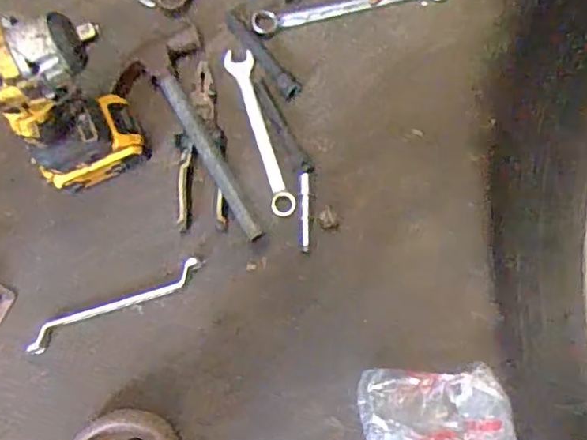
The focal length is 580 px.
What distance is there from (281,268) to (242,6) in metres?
0.33

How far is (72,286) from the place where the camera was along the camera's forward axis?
71.9 centimetres

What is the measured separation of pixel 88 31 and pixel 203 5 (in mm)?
276

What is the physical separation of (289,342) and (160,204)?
255 mm

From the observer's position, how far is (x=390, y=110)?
713 mm

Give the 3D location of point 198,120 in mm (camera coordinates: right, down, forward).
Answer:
(-111, -116, 686)

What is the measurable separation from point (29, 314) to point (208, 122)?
0.30 m

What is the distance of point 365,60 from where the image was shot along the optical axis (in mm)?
723

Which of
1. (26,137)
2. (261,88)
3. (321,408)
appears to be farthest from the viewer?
(261,88)

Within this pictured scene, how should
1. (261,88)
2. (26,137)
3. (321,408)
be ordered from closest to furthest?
1. (26,137)
2. (321,408)
3. (261,88)

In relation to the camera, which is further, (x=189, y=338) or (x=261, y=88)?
(x=261, y=88)

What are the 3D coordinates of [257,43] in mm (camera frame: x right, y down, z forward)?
(-44, -217, 722)

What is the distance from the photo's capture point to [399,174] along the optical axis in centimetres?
69.5

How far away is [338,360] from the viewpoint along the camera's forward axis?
0.65 metres

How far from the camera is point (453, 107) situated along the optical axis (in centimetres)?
71.5

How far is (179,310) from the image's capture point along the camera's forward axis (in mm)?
647

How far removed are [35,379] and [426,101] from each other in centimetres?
56.6

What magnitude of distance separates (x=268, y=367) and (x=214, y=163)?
239 mm

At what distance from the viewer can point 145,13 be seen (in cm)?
73.1

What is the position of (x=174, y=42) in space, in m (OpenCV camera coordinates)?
(-0.145, -0.216, 0.719)

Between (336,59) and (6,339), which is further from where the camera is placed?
(336,59)

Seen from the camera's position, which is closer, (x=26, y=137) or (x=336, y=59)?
(x=26, y=137)

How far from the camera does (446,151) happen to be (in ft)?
2.32
